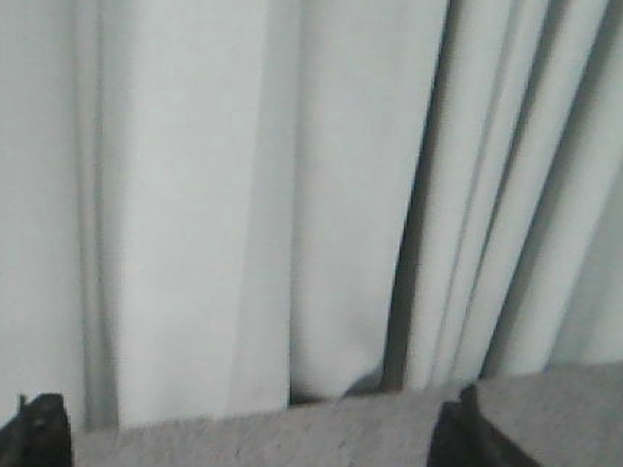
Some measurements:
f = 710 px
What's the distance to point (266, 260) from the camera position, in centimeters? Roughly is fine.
The depth is 46 centimeters.
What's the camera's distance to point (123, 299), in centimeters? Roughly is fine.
About 45 centimeters from the camera.
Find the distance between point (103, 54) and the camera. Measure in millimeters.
The camera is 397 millimeters from point (103, 54).
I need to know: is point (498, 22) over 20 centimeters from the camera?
Yes.
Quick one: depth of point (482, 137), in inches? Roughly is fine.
The depth is 20 inches.
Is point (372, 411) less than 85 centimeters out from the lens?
Yes.
